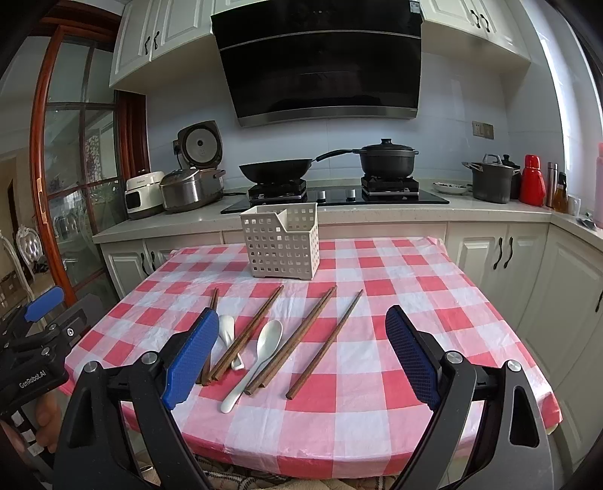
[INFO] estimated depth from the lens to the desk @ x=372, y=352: 28.3 cm
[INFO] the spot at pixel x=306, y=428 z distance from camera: 19.0 cm
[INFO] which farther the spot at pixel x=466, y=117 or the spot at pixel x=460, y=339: The spot at pixel x=466, y=117
